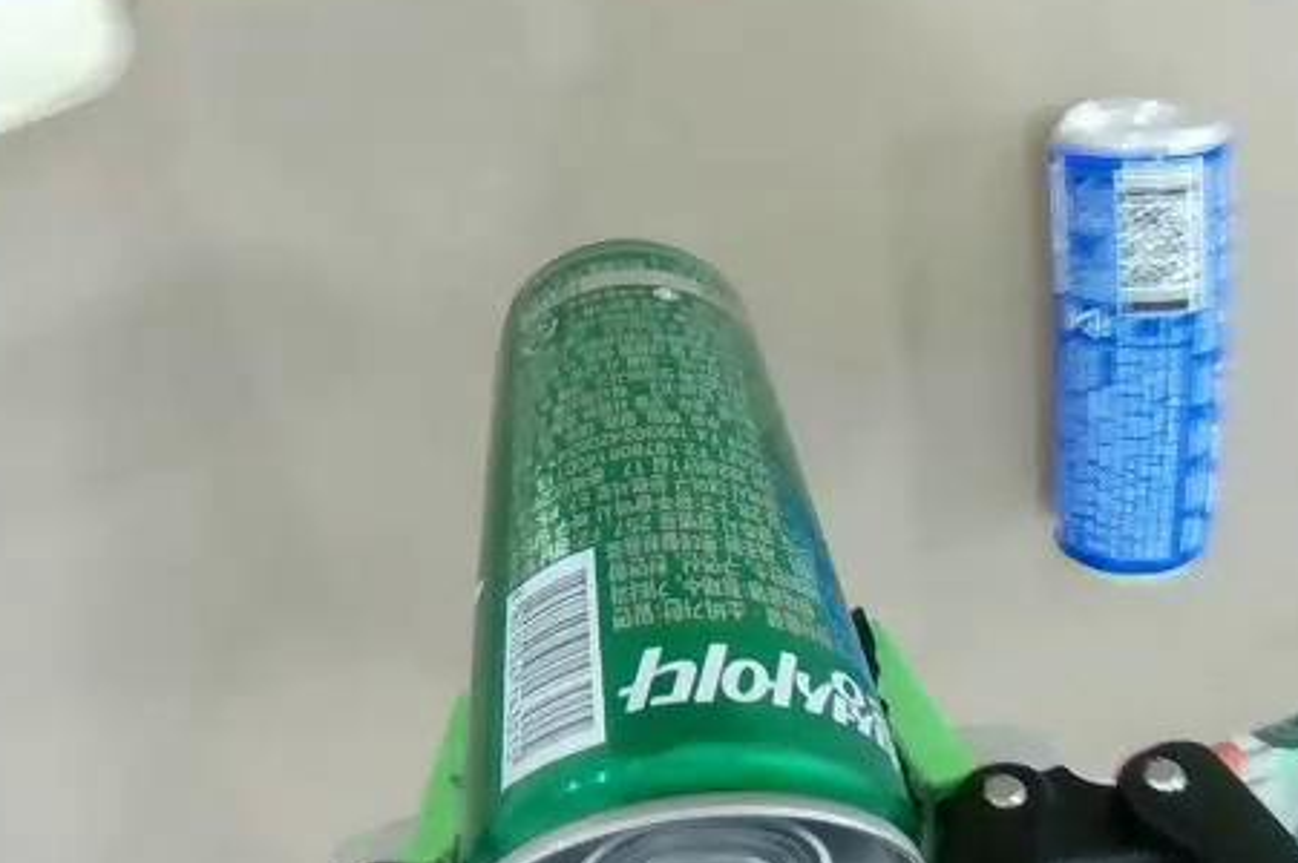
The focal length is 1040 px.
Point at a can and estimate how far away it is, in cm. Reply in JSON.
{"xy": [692, 815], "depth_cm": 9.2}
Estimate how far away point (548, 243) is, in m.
0.285
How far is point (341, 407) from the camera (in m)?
0.305
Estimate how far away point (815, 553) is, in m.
0.130
